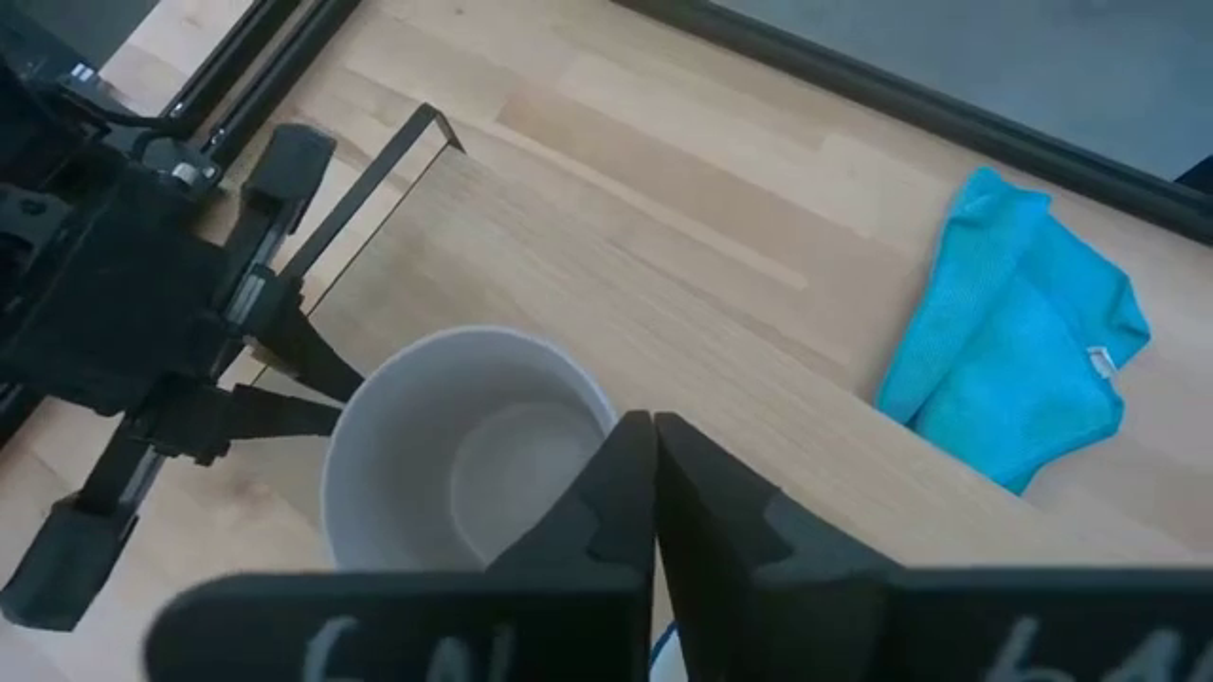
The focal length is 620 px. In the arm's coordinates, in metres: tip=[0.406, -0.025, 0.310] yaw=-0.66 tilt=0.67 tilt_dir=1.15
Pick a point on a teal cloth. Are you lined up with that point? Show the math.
Teal cloth: at (1022, 360)
Going straight down, the gripper lands at: (717, 504)
Error right in the image: about 0.191 m
Error up in the image: about 0.083 m
Image right, in the arm's axes = (cos(yaw), sin(yaw)) = (cos(-0.66), sin(-0.66)) = (0.790, -0.613)
Image up, in the arm's axes = (-sin(yaw), cos(yaw)) = (0.613, 0.790)
Move = error right * image right + error up * image up = 0.191 * (0.790, -0.613) + 0.083 * (0.613, 0.790) = (0.202, -0.052) m
Target = tip + move = (0.406, -0.025) + (0.202, -0.052) = (0.608, -0.077) m
Distance to move = sqrt(0.202^2 + (-0.052)^2) = 0.209 m
Lined up (within 0.02 m)? 0.209 >= 0.02, so no
